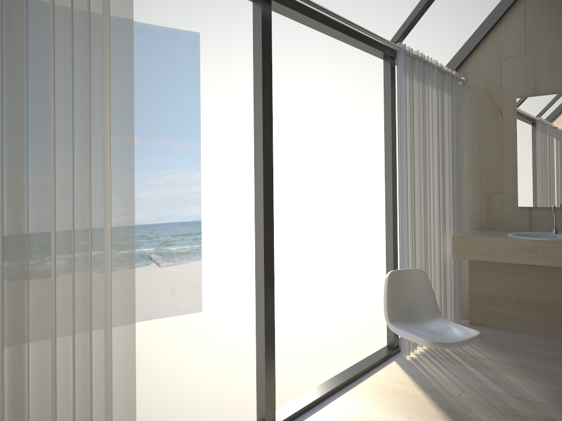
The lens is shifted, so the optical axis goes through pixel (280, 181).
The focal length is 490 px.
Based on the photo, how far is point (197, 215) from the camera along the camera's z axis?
13556 millimetres

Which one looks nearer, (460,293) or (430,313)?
(430,313)

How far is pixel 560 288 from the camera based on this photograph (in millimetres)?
3613

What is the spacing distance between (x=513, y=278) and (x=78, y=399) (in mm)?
3391

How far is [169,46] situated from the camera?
1320cm

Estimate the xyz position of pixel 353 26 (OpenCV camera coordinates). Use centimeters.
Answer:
(40, -86, 270)

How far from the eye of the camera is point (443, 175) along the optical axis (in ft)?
12.4

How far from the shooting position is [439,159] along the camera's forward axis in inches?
145

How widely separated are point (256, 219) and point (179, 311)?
11.8 meters

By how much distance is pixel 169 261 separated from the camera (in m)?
13.1

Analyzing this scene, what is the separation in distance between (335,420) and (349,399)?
10.0 inches

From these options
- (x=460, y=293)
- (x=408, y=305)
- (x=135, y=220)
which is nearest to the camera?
(x=408, y=305)

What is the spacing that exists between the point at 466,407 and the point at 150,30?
12.4 meters

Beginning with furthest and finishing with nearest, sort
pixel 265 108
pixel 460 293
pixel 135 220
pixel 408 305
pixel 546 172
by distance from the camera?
pixel 135 220, pixel 460 293, pixel 546 172, pixel 408 305, pixel 265 108

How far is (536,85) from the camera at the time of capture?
3.83 metres

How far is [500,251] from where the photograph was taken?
3495mm

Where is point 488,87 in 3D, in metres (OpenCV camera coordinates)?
(1.73, -0.78, 4.06)

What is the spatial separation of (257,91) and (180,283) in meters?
11.7

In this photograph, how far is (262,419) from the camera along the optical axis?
7.43 ft

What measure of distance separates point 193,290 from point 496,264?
10.7 m

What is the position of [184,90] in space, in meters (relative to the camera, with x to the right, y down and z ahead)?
(-2.67, -2.52, 13.40)

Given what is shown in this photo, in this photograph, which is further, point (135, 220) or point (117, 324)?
point (135, 220)

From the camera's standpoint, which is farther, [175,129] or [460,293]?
[175,129]
